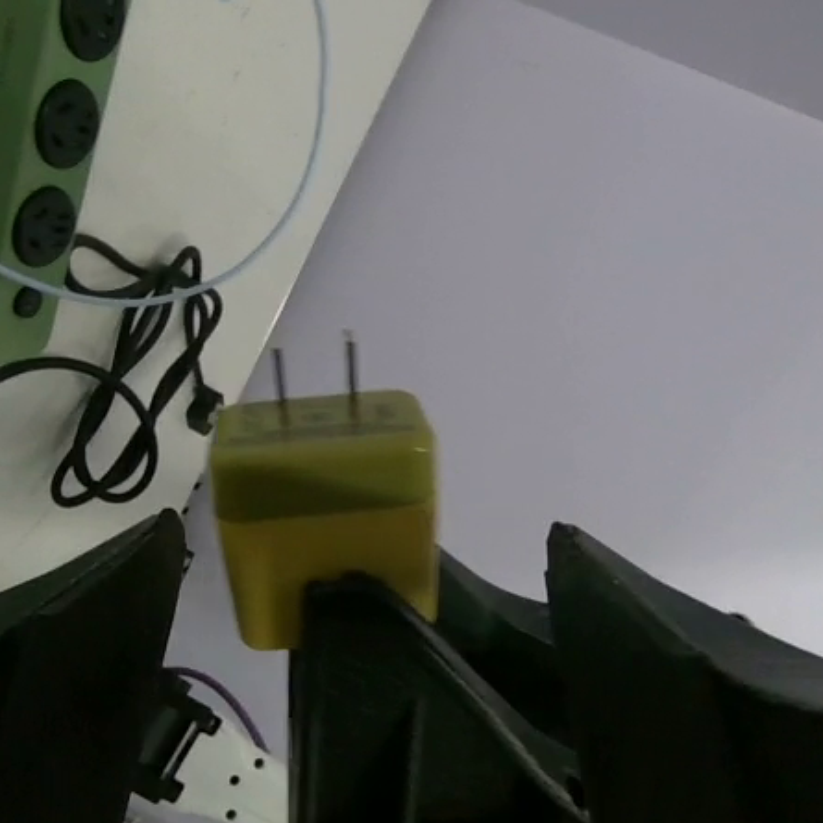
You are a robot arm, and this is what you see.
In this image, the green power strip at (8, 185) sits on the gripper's left.
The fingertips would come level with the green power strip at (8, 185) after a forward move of 18.6 centimetres.
